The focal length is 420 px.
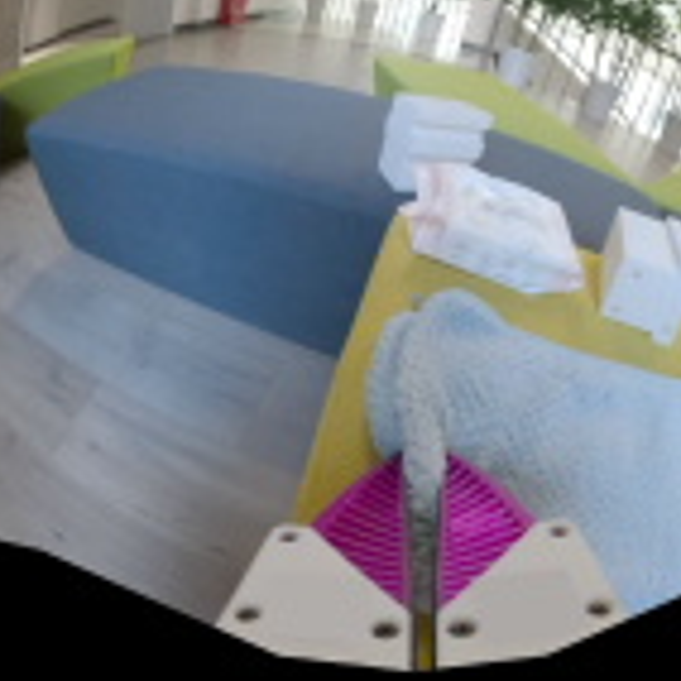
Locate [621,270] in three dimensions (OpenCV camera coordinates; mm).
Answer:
(214, -50, 268)

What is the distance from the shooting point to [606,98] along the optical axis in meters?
2.817

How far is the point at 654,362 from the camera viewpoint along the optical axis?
0.268 meters

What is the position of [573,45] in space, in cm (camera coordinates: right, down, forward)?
(238.2, -314.5, 313.7)

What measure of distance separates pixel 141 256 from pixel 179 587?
23.81 inches

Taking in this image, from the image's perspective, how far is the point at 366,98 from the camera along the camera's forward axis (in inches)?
30.27

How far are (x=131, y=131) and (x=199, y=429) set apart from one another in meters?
0.494

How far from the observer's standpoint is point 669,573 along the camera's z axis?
137 millimetres

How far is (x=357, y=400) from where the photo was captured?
24.3cm

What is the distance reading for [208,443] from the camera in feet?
2.119

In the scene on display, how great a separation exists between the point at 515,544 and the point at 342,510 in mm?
49

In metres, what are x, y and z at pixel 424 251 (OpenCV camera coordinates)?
(0.064, -0.068, 0.313)

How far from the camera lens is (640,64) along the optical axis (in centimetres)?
273.8

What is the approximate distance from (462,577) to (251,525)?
0.552m

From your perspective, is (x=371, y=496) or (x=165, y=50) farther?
(x=165, y=50)

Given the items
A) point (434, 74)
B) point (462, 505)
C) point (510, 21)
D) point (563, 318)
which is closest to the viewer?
point (462, 505)

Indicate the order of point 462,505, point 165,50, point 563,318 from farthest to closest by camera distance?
point 165,50
point 563,318
point 462,505

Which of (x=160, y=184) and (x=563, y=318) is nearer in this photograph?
(x=563, y=318)

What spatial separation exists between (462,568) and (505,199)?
32.0 cm

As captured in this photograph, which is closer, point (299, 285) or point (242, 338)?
point (299, 285)

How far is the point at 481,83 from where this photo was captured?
1097mm

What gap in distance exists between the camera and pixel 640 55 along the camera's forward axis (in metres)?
2.647

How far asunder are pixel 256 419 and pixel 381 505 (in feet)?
1.964
